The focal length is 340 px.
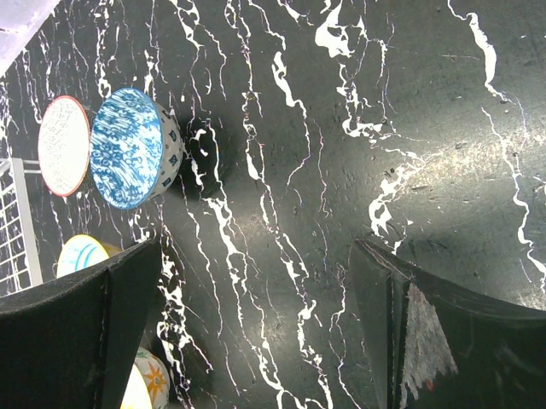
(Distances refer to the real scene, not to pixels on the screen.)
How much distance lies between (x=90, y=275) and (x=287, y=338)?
23.7cm

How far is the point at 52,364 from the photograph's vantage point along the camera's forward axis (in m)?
0.07

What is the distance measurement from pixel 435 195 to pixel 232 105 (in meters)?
0.20

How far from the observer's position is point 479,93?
0.22 m

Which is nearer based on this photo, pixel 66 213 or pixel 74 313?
pixel 74 313

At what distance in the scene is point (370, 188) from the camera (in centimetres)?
25.7

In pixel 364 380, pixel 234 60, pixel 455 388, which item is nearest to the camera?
pixel 455 388

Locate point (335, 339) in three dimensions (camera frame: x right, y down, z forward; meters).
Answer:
(0.051, 0.109, 0.276)

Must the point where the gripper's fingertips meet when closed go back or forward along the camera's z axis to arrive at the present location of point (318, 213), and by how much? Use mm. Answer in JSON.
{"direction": "forward", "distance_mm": 132}

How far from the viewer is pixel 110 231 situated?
441 millimetres

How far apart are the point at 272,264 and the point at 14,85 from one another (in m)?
0.59

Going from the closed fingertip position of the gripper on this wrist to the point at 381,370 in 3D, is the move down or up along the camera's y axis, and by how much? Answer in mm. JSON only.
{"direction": "down", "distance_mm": 38}

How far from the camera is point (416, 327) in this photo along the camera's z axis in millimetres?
88

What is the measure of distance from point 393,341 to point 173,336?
0.33 metres

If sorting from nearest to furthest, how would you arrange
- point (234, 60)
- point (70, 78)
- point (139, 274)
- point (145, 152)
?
point (139, 274), point (234, 60), point (145, 152), point (70, 78)

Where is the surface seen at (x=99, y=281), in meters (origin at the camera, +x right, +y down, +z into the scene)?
(-0.049, 0.021, 0.093)

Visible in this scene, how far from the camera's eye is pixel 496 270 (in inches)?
8.48

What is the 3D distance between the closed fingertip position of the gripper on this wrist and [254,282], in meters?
0.18

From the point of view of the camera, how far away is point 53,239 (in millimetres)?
524

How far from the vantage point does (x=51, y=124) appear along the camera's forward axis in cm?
40.7

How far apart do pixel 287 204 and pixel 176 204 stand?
0.14 meters

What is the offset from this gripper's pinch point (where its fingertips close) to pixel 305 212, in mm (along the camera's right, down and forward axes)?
(36, -13, 138)

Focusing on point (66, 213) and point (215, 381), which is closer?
point (215, 381)

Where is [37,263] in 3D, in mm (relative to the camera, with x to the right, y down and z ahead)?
(-328, 78, 462)

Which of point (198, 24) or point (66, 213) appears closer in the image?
point (198, 24)

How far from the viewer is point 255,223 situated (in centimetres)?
31.6

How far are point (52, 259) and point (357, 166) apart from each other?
19.94 inches
